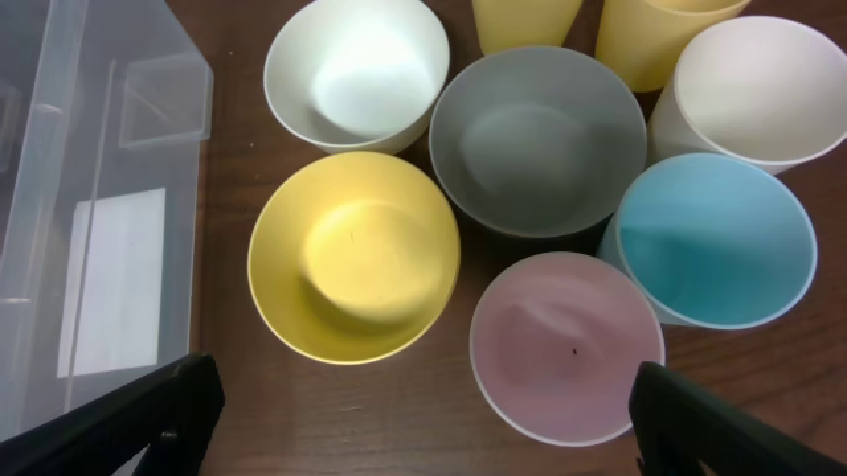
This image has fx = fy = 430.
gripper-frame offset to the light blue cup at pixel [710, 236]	15.5 cm to the right, then 2.4 cm down, then 13.8 cm forward.
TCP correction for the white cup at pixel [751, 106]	18.3 cm to the right, then 3.9 cm up.
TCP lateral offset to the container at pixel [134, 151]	21.7 cm to the left.
